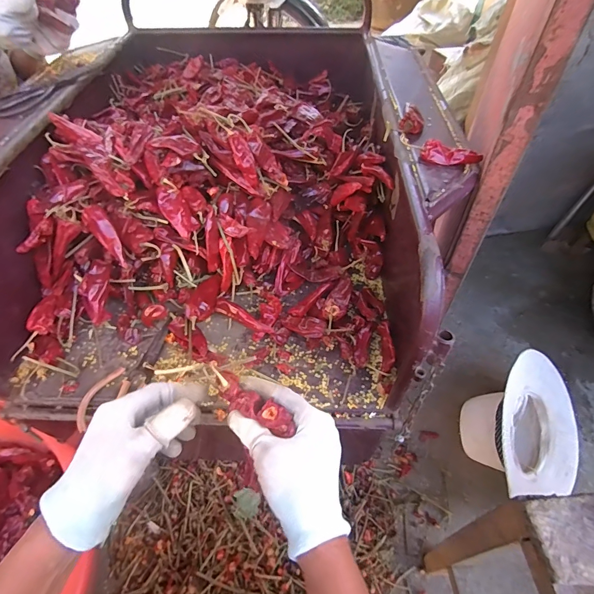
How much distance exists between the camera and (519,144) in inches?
14.92

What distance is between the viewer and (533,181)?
1.14 metres

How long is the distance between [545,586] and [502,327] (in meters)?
0.78

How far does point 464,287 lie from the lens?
1.14 m

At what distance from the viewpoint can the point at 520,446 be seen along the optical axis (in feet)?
2.53

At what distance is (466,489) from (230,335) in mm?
603

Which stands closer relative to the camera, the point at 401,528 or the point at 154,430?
the point at 154,430

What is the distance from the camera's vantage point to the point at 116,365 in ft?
1.71

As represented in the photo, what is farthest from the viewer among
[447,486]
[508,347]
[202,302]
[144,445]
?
[508,347]

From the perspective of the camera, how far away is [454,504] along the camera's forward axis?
2.418ft

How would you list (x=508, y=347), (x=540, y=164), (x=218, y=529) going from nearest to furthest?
(x=218, y=529), (x=508, y=347), (x=540, y=164)

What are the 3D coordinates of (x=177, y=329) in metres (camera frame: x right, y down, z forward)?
(-0.176, 0.047, 0.539)

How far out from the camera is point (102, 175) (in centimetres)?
48.2

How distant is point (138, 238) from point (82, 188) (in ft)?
0.32

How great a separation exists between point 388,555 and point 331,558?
20.66 inches

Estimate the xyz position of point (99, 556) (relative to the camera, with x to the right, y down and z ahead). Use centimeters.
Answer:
(-37.8, 49.6, 70.3)

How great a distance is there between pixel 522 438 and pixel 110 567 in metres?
0.86

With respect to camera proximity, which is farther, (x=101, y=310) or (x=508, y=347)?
(x=508, y=347)

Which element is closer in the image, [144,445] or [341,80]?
[144,445]

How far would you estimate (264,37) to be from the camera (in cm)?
82.5

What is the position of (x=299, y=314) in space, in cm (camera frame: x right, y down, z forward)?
(0.4, 2.7, 54.9)

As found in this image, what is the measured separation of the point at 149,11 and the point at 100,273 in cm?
206.2

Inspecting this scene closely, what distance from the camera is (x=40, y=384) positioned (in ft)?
1.64
